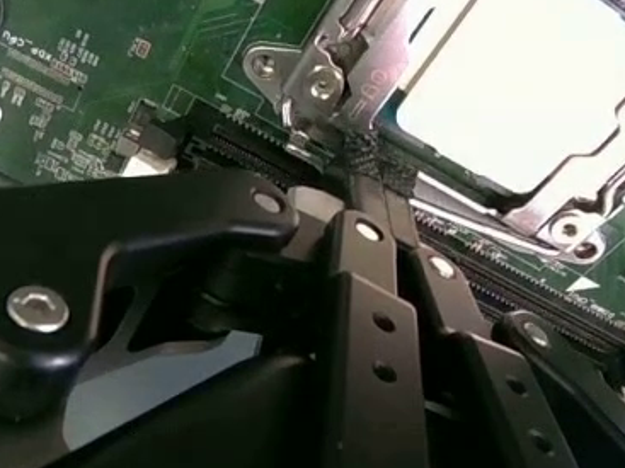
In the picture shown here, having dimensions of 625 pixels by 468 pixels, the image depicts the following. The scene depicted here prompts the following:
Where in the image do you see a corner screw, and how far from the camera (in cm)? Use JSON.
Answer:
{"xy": [315, 82], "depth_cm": 14.5}

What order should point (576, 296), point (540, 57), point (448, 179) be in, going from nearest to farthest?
1. point (540, 57)
2. point (448, 179)
3. point (576, 296)

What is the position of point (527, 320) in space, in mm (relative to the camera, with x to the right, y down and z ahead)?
(38, 15, 120)

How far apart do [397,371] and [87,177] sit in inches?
4.57

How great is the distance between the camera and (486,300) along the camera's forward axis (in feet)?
0.604

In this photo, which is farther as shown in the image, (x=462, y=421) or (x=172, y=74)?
(x=172, y=74)

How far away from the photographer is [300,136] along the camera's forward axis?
6.16 inches

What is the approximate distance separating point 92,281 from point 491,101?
0.096m

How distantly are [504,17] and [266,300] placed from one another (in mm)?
73

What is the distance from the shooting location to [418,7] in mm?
133

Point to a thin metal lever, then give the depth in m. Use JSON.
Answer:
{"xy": [489, 225], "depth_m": 0.168}

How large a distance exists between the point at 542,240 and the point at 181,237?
10.7 cm

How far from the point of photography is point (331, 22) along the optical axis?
0.451 feet

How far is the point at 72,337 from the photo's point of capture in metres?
0.071

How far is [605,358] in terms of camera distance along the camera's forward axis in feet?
0.633

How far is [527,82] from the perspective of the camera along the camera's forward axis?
5.47 inches

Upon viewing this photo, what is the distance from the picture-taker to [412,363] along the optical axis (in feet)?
0.285

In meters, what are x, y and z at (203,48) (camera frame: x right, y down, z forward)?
(-0.024, -0.041, 0.148)

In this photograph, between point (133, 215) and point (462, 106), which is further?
point (462, 106)
